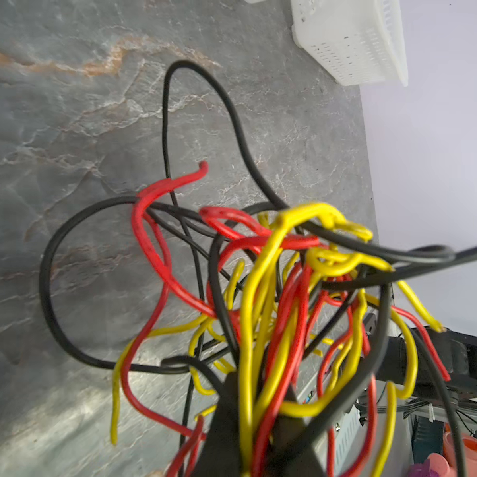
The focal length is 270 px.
**Question:** How do I get my jaws over to the white slotted basket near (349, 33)? Need all three directions.
**Answer:** 12.2cm right / 14.3cm up / 31.8cm forward.

